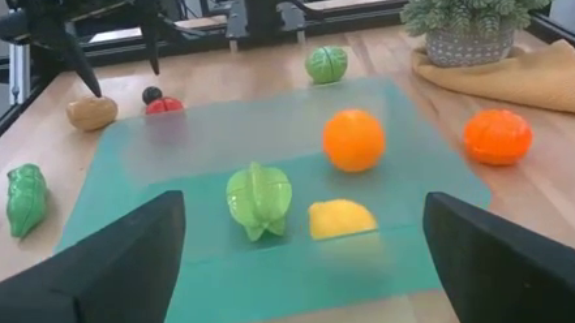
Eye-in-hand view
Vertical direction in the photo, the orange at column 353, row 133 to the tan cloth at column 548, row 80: up.
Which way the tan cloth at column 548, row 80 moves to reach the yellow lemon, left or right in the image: left.
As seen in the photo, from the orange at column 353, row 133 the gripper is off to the left.
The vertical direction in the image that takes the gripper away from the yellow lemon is up.
